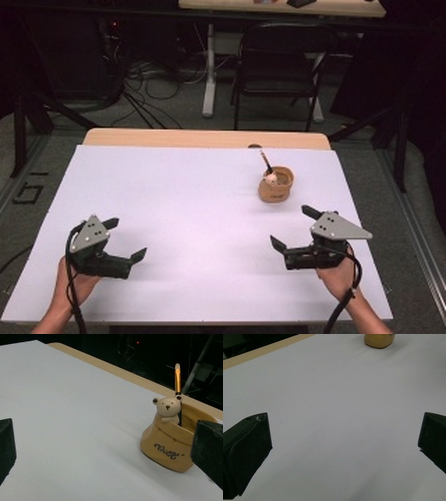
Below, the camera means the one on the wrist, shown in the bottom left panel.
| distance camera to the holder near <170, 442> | 9.8 in |
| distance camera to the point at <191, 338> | 64.5 in |
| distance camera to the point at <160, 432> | 10.0 in |
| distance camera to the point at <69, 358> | 21.6 in |
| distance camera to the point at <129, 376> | 22.0 in |
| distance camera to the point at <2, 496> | 7.7 in |
